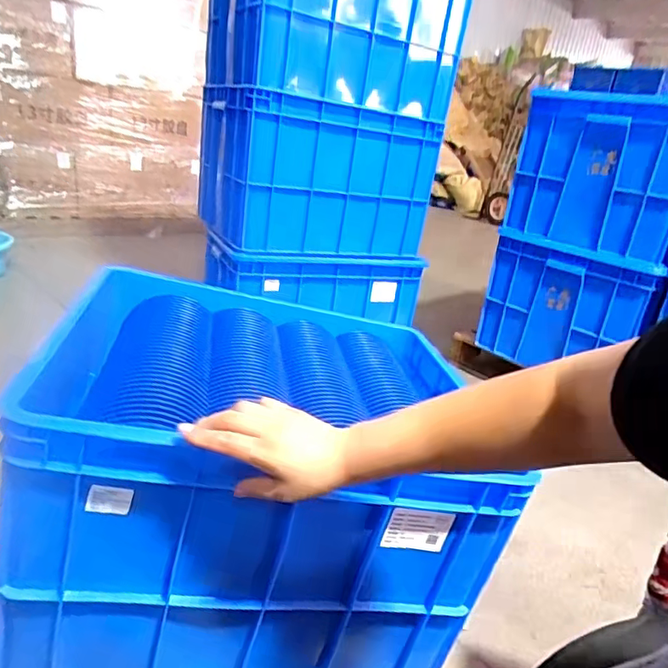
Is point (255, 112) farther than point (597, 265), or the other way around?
point (597, 265)

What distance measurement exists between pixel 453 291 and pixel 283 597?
2233 mm

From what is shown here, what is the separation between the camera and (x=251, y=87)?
123.1 cm

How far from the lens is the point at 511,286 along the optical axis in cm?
163.2

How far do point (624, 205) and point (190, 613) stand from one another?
140.1 cm

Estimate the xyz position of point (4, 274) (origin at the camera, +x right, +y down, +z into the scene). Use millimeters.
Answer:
(-1345, -241, 2138)

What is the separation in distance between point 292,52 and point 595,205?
0.91m

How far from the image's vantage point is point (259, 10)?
1.18m

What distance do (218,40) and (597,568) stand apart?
157.4 cm

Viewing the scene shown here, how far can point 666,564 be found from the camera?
20.78 inches

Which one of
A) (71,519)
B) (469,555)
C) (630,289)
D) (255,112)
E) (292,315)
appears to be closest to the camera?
(71,519)

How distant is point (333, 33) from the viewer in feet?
4.05

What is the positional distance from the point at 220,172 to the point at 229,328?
2.183 feet

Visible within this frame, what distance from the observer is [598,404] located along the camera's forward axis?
35.0 centimetres

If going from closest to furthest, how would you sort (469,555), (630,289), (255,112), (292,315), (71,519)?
(71,519) → (469,555) → (292,315) → (255,112) → (630,289)

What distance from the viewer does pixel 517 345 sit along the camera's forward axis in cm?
166.1

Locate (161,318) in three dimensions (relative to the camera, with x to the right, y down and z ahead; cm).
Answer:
(-29.7, -2.7, 90.4)

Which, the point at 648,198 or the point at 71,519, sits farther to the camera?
the point at 648,198

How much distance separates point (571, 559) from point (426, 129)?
1.12 m

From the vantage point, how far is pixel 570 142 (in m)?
1.41

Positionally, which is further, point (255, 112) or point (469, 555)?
point (255, 112)

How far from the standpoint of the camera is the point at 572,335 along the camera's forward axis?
1531 mm

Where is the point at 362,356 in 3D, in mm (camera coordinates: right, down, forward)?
(54, 42, 983)
